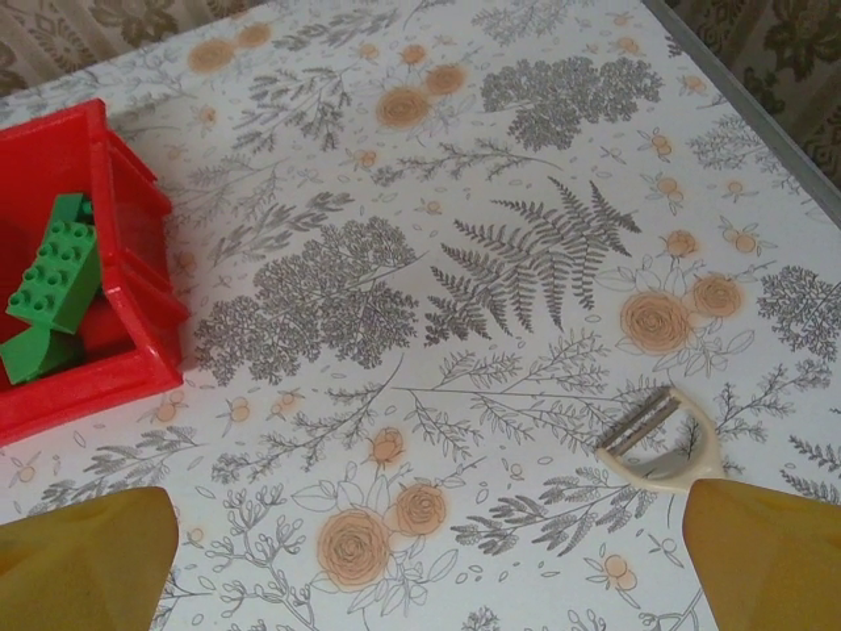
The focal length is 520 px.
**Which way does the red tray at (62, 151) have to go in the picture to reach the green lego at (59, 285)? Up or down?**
down

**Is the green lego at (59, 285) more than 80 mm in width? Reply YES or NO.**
NO

